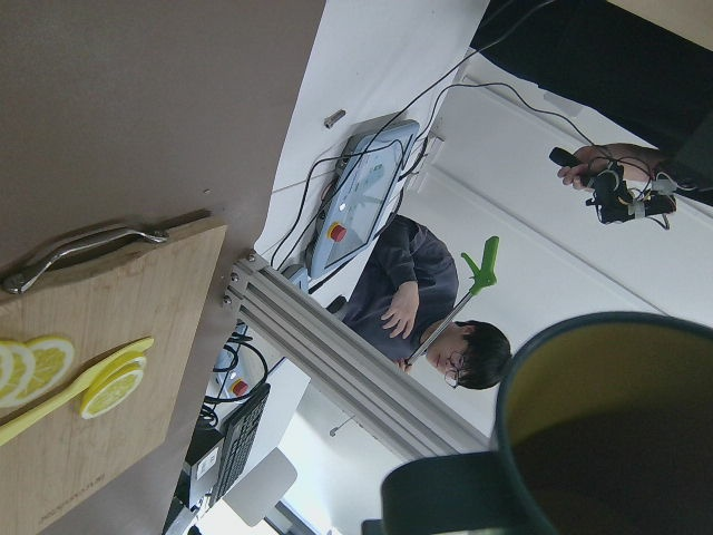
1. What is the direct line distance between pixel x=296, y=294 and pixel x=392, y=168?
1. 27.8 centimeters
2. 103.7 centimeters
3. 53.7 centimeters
3. 53.7 centimeters
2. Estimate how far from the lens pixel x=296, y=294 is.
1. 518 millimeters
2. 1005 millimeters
1. 518 millimeters
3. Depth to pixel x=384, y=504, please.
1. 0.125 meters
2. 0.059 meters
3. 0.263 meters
1. 0.125 meters
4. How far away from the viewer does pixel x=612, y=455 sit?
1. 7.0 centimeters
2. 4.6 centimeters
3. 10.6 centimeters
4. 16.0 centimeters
4. 16.0 centimeters
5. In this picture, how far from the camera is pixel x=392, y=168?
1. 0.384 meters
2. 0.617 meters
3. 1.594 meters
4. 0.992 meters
4. 0.992 meters
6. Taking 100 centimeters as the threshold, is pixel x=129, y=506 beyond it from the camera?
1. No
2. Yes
1. No
